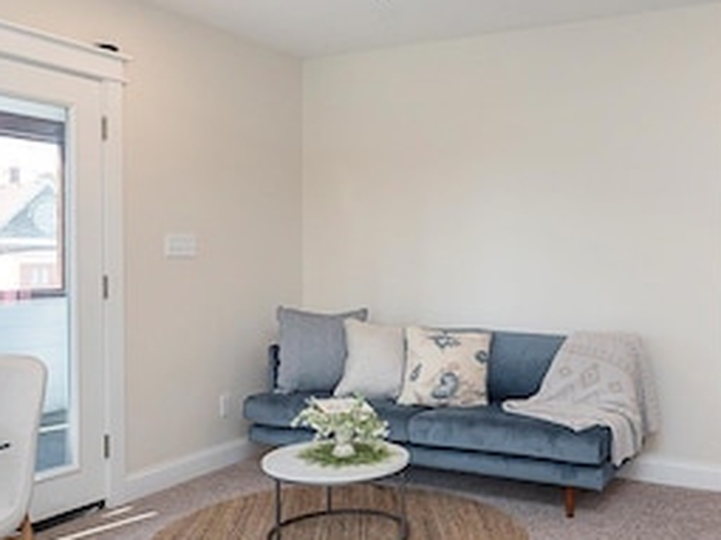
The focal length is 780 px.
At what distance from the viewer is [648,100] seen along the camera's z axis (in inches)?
161

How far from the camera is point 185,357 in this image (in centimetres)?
439

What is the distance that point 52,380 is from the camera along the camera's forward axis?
3.74 m

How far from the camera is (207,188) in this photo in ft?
14.9

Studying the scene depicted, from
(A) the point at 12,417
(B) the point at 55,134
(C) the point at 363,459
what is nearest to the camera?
(A) the point at 12,417

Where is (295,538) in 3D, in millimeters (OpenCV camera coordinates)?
(-264, 1150, 3405)

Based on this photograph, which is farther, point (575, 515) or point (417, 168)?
point (417, 168)

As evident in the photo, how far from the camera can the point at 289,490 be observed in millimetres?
4130

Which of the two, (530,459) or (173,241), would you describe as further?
(173,241)

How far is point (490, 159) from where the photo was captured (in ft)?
15.2

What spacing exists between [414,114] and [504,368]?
1711 mm

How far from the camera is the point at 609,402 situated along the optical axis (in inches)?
149

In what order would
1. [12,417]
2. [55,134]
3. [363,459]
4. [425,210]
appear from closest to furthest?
[12,417] → [363,459] → [55,134] → [425,210]

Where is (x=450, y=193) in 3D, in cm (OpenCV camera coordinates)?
(57, -47, 477)

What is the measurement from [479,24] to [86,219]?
2375 millimetres

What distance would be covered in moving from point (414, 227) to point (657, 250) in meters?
1.50

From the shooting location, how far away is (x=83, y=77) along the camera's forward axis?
3.83 meters

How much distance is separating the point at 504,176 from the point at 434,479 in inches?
70.3

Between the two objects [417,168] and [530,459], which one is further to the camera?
[417,168]

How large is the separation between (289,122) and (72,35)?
1.67 meters

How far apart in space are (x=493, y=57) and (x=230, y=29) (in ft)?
5.11

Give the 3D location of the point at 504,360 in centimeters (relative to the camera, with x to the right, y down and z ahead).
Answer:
(81, 50, 426)

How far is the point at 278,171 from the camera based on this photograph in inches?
201
